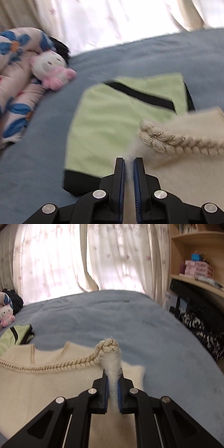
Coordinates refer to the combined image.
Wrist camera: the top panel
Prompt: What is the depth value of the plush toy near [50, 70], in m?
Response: approximately 0.64 m

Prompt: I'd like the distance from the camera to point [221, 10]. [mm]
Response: approximately 777 mm

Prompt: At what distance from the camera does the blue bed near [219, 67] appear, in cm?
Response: approximately 44 cm

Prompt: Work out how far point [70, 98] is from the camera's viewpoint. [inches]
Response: approximately 22 in

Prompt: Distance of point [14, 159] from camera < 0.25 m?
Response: nope

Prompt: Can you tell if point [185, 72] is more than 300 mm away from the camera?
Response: yep

